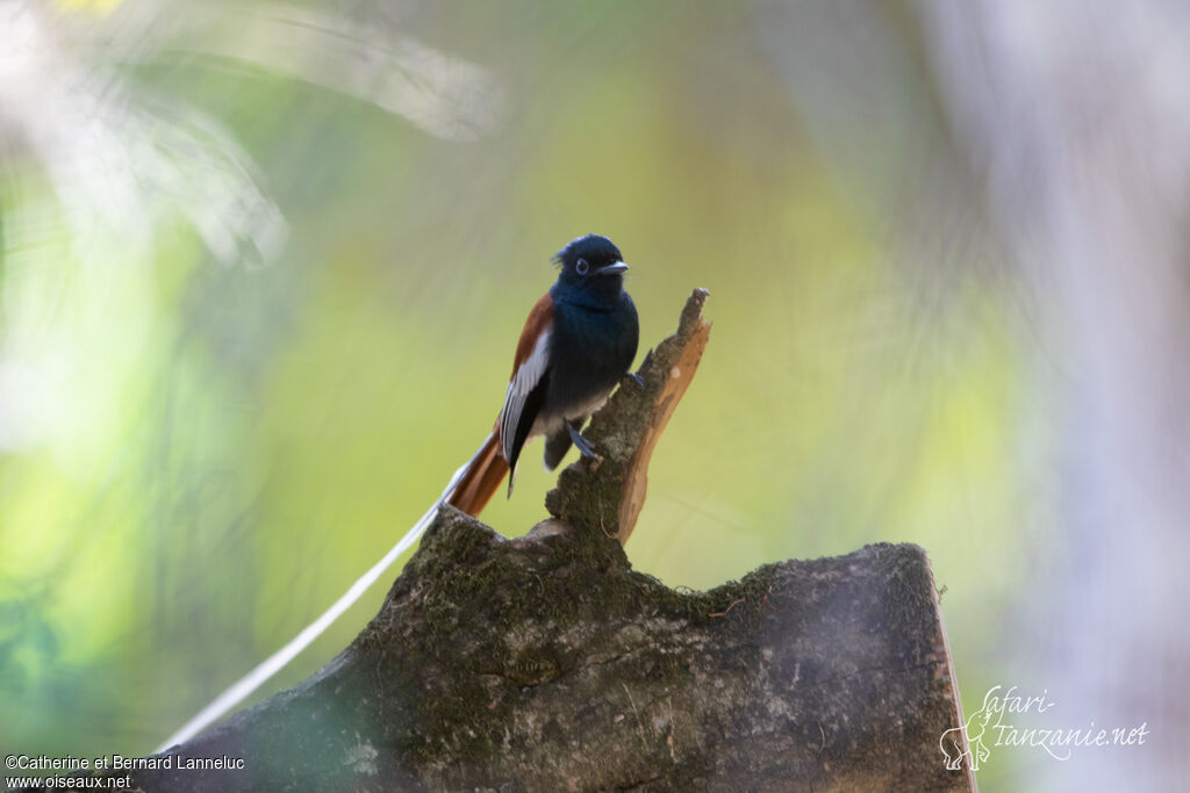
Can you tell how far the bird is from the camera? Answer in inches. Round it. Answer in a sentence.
Measured from the camera, the bird is 20 inches away.
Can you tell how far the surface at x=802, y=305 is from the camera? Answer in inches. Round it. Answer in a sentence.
Measured from the camera, the surface at x=802, y=305 is 22 inches away.
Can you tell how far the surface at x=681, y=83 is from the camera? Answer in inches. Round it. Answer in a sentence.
Measured from the camera, the surface at x=681, y=83 is 21 inches away.
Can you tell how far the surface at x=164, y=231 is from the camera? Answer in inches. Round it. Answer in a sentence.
Measured from the camera, the surface at x=164, y=231 is 22 inches away.
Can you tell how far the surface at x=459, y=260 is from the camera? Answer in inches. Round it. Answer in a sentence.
Measured from the camera, the surface at x=459, y=260 is 23 inches away.
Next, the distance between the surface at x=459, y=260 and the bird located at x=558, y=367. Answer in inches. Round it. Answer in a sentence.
The distance separating the surface at x=459, y=260 and the bird located at x=558, y=367 is roughly 5 inches.
